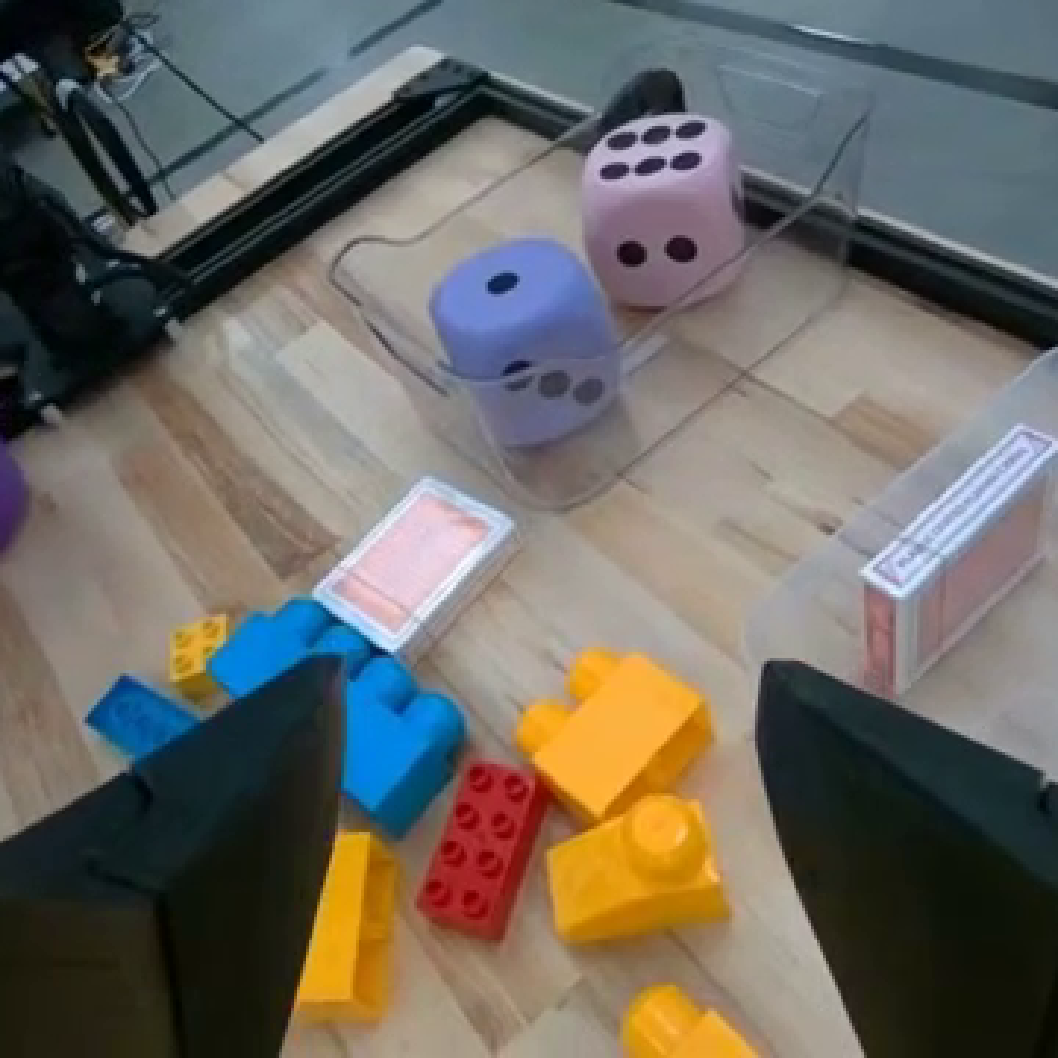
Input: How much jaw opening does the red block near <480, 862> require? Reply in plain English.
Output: Edge to edge, the red block near <480, 862> spans 3.5 cm.
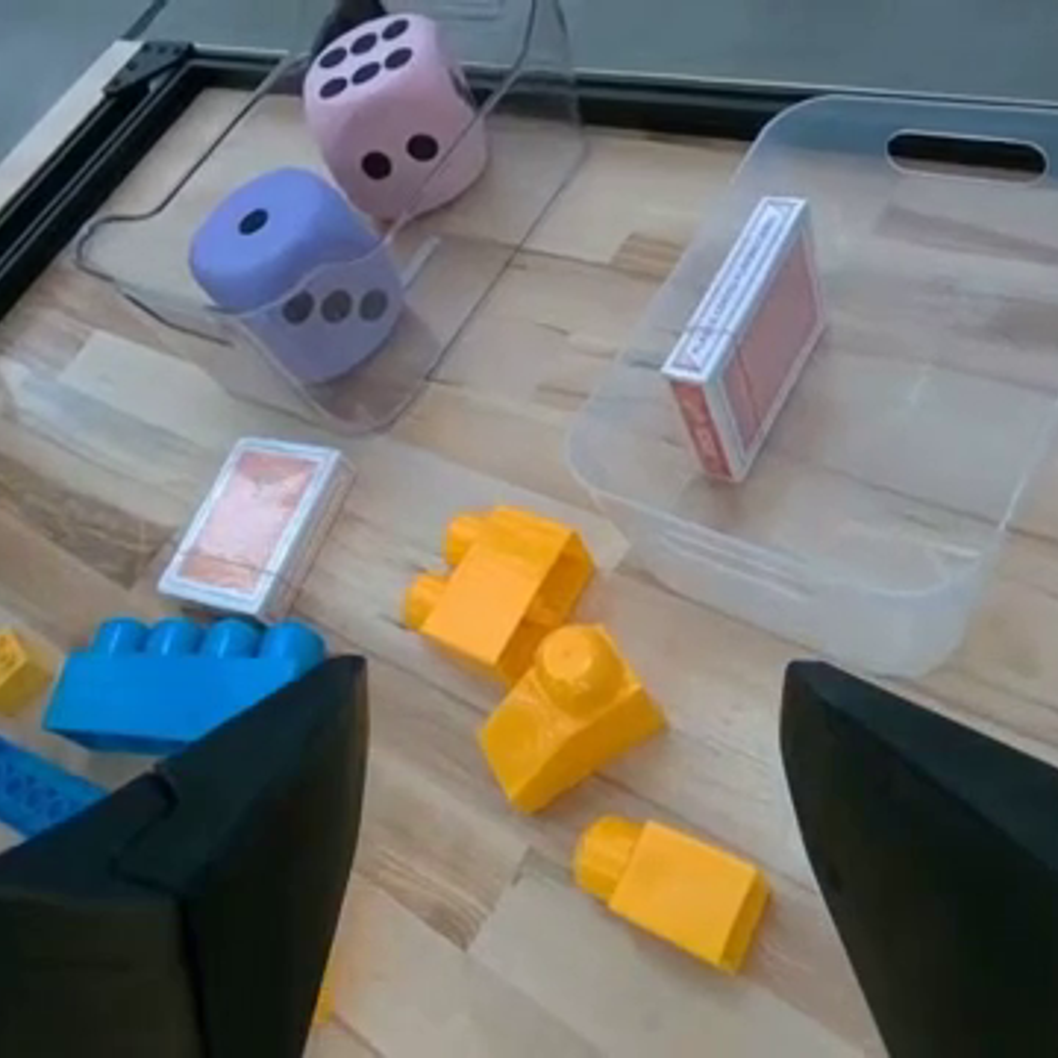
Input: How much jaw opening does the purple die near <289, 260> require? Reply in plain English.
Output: Edge to edge, the purple die near <289, 260> spans 10.5 cm.
